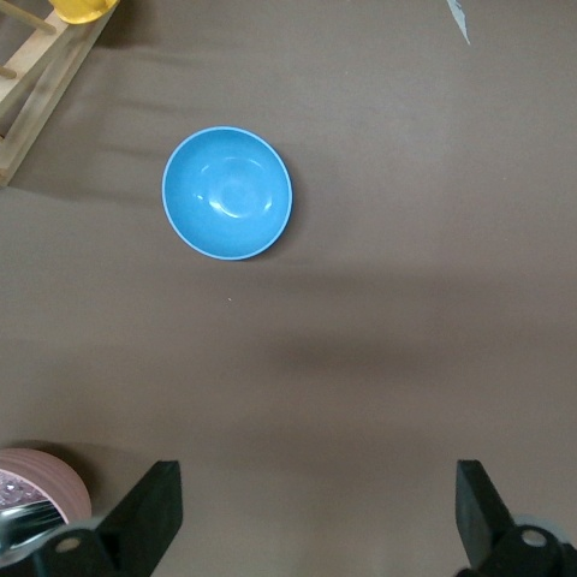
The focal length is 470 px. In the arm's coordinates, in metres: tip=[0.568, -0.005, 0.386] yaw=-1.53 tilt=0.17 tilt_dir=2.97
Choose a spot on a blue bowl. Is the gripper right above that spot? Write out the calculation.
Blue bowl: pixel (227, 191)
Spot straight below the gripper: (352, 261)
Offset right in the picture ≈ -0.138 m
Offset up in the picture ≈ 0.084 m
Picture right, in the arm's axes = (cos(yaw), sin(yaw)) = (cos(-1.53), sin(-1.53)) = (0.041, -0.999)
Picture up, in the arm's axes = (-sin(yaw), cos(yaw)) = (0.999, 0.041)
Move = offset right * picture right + offset up * picture up = -0.138 * (0.041, -0.999) + 0.084 * (0.999, 0.041) = (0.078, 0.141) m
Target = tip + move = (0.568, -0.005) + (0.078, 0.141) = (0.646, 0.136) m
Distance to move = sqrt(0.078^2 + 0.141^2) = 0.161 m
Lined up (within 0.02 m)? 0.161 >= 0.02, so no
